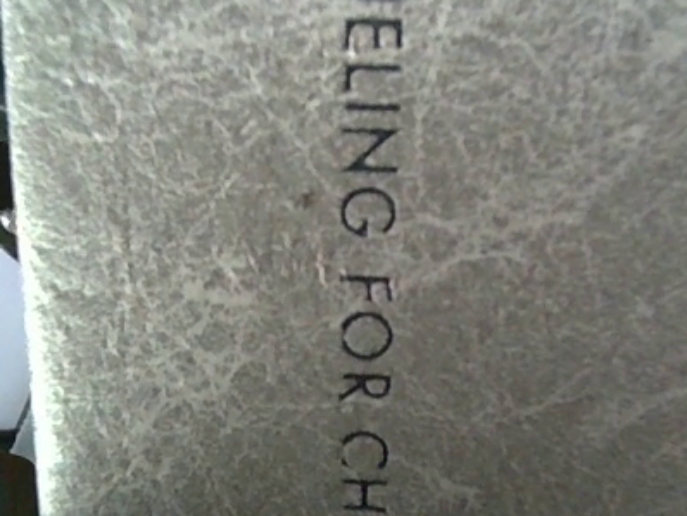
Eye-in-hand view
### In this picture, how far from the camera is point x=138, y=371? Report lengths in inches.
around 2.4 in

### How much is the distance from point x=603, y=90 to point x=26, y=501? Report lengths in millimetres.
around 449 mm

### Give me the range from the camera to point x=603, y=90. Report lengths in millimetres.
around 54 mm

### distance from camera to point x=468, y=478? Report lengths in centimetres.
around 6.0 cm

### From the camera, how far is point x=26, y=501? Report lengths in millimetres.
around 411 mm

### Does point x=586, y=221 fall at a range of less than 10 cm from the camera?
yes

